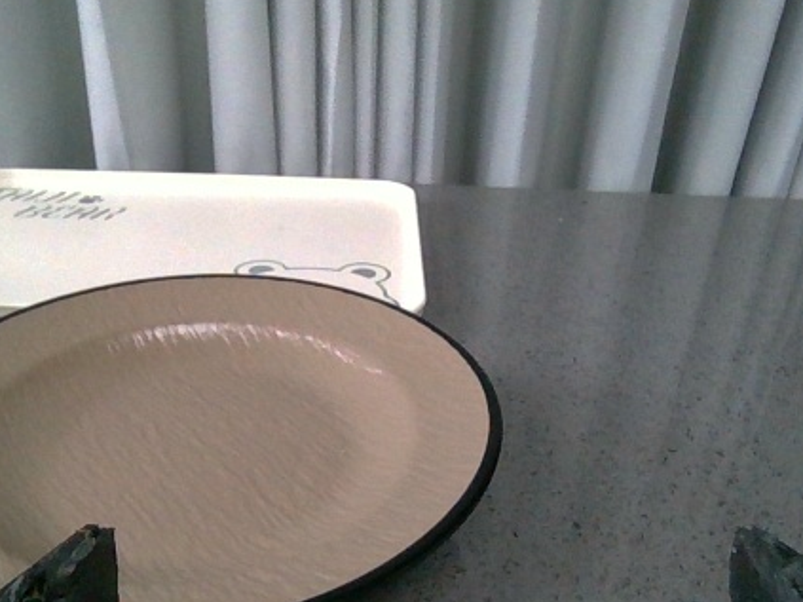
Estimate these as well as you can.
(1) How far must I push the gripper forward so the fingertips line up with the tan plate at [276, 437]?
[A] 10.5 cm
[B] 52.0 cm
[C] 17.9 cm
[D] 30.5 cm
Solution: [C] 17.9 cm
(2) In the photo, does the tan plate at [276, 437] appear to the left of the hand?
[A] No
[B] Yes
Solution: [B] Yes
